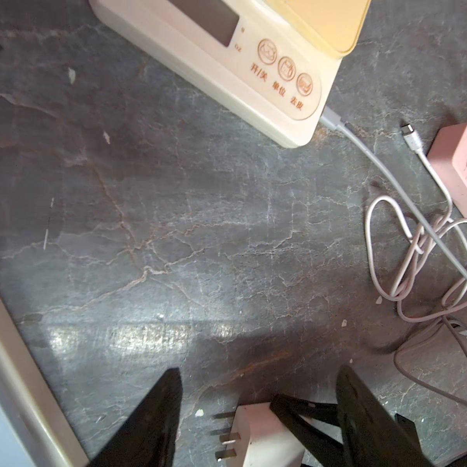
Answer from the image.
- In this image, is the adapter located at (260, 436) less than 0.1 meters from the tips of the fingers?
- Nope.
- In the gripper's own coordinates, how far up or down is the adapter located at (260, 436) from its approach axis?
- 0.122 meters down.
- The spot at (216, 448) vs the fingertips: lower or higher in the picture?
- Lower.
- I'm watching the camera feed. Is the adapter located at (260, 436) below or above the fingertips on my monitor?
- Below.
